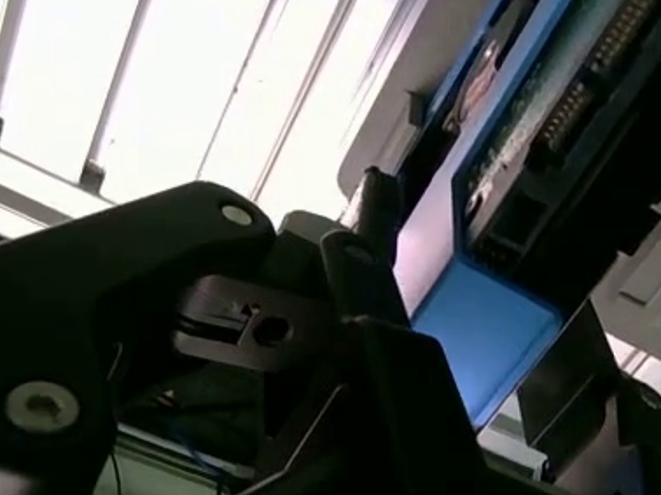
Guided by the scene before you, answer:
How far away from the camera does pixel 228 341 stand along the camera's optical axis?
0.351ft

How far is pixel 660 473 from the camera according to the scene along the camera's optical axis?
87 mm

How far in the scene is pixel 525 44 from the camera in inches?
5.39

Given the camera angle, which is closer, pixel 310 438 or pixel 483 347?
pixel 310 438

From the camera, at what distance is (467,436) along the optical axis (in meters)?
0.08

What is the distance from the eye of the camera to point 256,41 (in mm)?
255

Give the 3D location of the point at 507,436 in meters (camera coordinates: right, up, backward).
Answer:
(0.085, -0.090, -0.318)

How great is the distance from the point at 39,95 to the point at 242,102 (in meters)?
0.07

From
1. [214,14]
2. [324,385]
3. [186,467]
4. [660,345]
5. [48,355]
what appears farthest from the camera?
[186,467]

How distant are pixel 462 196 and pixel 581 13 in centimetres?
3.8

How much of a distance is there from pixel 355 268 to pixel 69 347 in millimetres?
48

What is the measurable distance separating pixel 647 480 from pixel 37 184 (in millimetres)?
263

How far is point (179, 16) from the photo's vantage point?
0.26m

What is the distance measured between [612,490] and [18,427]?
75 mm

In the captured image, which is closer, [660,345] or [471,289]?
[471,289]

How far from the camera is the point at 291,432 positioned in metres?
0.10

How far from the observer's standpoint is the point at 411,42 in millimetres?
240

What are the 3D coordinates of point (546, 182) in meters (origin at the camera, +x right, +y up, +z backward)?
(0.034, 0.010, -0.106)

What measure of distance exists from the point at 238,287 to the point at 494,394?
49 mm

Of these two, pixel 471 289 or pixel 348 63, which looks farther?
pixel 348 63

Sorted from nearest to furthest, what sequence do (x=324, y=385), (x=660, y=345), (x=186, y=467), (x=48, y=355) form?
(x=48, y=355), (x=324, y=385), (x=660, y=345), (x=186, y=467)

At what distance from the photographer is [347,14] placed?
24.7 centimetres

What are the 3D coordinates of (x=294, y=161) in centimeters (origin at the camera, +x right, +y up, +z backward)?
(-1.3, 3.2, -27.3)
